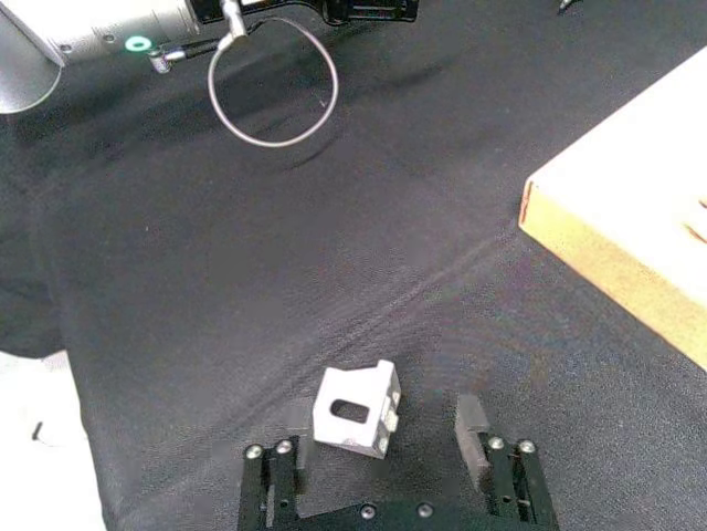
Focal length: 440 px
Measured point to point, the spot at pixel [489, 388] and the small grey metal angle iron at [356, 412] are 66 mm apart.
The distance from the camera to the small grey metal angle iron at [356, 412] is 215 mm.
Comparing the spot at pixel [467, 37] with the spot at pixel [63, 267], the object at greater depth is the spot at pixel [467, 37].
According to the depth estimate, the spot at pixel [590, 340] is 214 mm from the camera.
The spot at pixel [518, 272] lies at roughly 240 mm from the camera.
